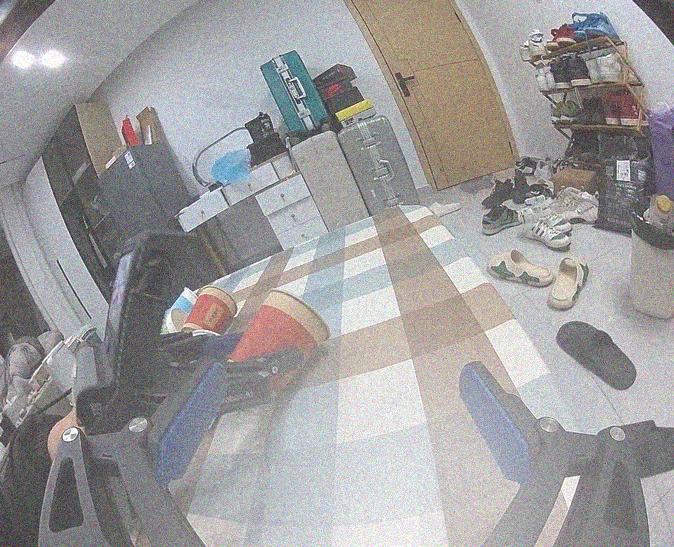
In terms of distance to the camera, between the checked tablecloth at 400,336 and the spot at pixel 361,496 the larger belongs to the checked tablecloth at 400,336.
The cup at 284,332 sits 0.236 meters from the camera.
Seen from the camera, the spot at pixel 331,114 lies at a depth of 1.720 meters.
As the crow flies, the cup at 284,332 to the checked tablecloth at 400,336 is 0.105 meters.
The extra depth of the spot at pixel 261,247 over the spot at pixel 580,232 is 1.501 meters.
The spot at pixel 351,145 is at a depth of 1.679 meters.
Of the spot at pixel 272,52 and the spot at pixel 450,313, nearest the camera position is the spot at pixel 450,313.
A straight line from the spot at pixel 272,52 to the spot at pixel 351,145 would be 1.216 meters long.
